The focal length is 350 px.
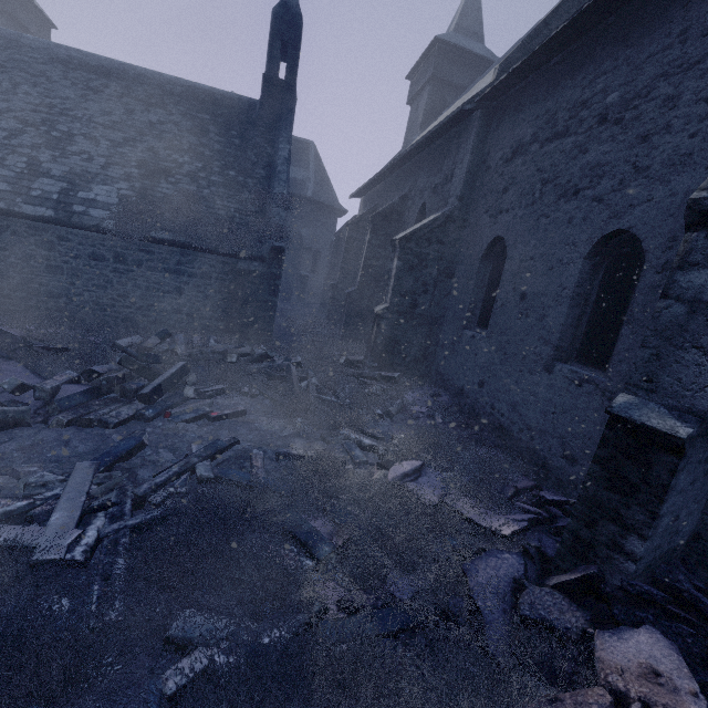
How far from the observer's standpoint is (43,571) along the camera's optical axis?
2.94 metres

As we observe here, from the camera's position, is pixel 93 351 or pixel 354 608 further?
pixel 93 351

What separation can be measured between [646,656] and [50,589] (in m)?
4.54

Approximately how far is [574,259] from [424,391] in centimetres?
440

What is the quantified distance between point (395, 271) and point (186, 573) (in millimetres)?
7536

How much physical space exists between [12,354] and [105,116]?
9782mm

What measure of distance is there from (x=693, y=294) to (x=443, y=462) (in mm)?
3809

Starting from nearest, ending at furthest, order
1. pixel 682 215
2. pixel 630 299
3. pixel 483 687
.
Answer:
pixel 483 687, pixel 682 215, pixel 630 299

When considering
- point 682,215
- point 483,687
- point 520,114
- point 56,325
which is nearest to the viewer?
point 483,687

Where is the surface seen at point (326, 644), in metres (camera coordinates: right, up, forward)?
(-0.20, -2.11, 2.57)

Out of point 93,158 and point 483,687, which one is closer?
point 483,687

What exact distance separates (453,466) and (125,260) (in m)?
9.98

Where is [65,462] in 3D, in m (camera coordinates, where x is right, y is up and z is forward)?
(-3.54, -1.34, 4.35)

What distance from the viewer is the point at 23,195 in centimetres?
927

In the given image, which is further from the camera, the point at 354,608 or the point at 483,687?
the point at 354,608

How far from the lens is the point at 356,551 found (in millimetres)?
3518

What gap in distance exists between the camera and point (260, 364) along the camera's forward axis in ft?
28.2

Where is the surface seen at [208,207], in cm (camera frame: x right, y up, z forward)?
(-445, 448, 1082)

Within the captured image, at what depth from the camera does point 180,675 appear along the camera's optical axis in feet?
7.72

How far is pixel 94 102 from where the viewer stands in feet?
39.3

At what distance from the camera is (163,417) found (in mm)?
5918

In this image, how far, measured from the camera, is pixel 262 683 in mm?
2195

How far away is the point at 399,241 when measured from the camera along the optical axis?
8.73 m
